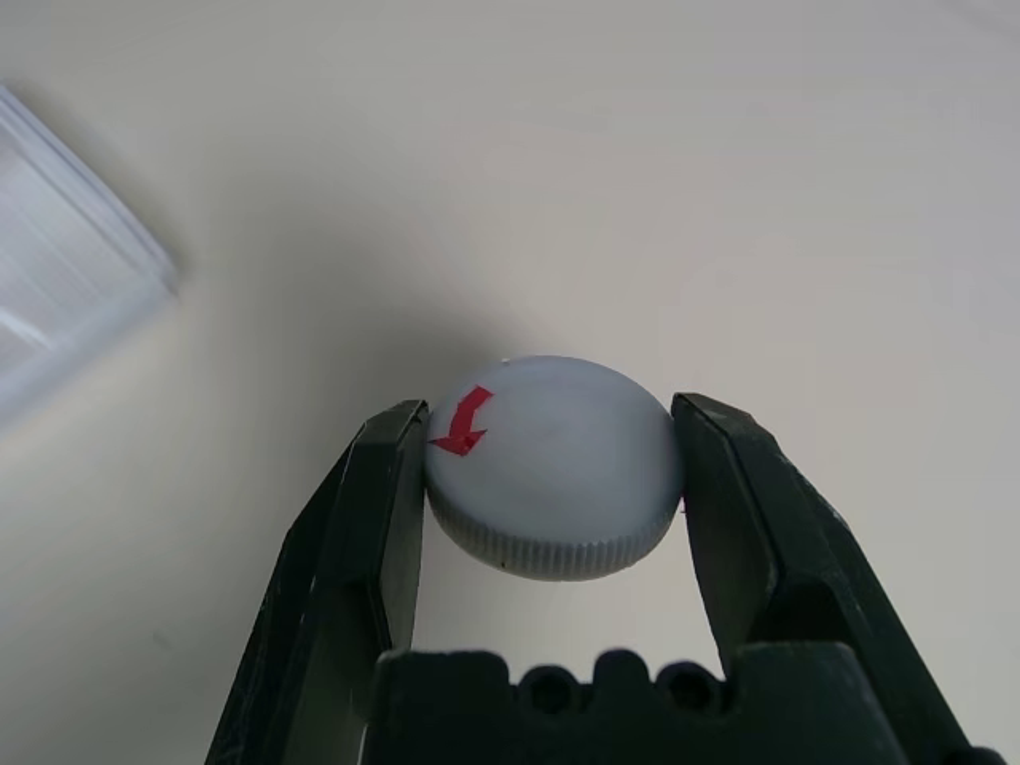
depth of the cap
Measure in inches. Roughly is fine.
4 in

Judging by the image, how wide do you think the cap is, in inches? Roughly is fine.
2 in

